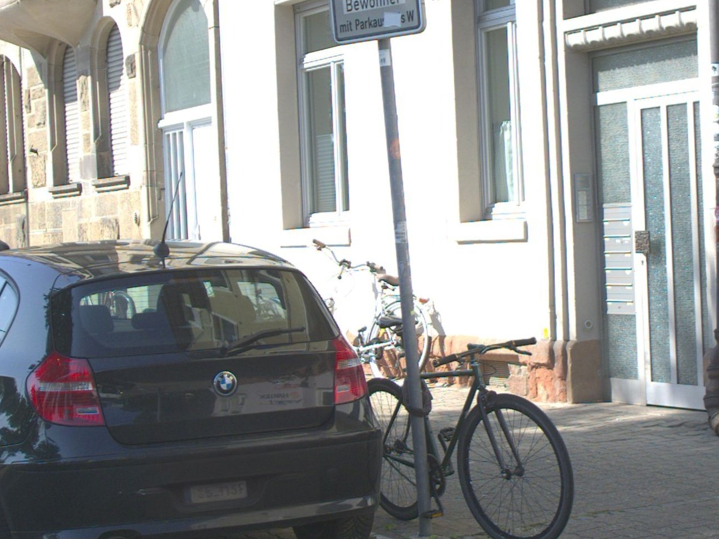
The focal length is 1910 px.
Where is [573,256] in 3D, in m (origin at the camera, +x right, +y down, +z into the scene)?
(1.49, -0.09, 13.43)

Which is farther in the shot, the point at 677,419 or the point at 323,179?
the point at 323,179

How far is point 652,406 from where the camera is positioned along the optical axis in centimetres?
1306

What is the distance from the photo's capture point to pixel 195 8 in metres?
20.2

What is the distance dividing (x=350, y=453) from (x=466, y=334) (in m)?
7.11

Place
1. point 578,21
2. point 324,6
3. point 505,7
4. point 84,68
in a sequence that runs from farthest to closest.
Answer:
point 84,68, point 324,6, point 505,7, point 578,21

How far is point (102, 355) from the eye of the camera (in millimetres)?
7419

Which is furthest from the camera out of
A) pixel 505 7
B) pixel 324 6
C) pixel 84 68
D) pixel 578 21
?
pixel 84 68

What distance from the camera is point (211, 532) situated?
743cm

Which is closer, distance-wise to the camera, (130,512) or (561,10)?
(130,512)

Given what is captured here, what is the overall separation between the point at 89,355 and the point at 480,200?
7.40m

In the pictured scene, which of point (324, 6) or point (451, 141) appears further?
point (324, 6)

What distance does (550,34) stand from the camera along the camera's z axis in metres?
13.4

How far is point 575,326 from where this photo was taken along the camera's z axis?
13378 mm

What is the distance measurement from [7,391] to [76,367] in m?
0.31

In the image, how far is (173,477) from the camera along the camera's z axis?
7338mm

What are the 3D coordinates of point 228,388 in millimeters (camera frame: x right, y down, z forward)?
(-499, 450, 7274)

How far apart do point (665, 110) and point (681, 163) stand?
0.39 metres

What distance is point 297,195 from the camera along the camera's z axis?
1741 centimetres

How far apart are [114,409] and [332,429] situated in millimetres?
894

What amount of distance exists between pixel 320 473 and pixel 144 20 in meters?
14.1

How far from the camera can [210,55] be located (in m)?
20.9

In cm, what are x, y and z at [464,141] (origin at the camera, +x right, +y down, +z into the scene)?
(80, -97, 1461)
